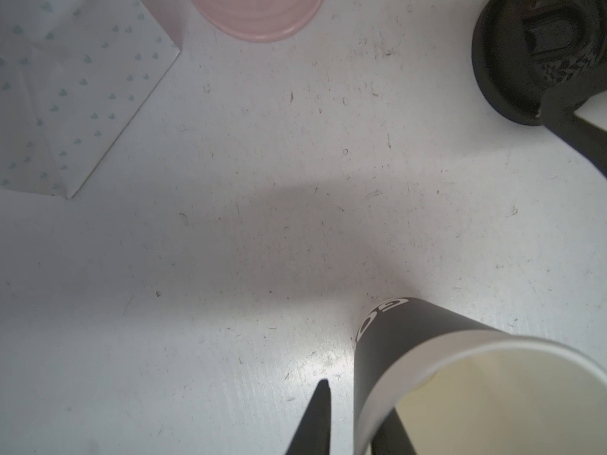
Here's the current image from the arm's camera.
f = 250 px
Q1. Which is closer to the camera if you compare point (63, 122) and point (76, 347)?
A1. point (63, 122)

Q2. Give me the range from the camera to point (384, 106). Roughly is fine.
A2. roughly 17 cm

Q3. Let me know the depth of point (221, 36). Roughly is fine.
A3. roughly 19 cm

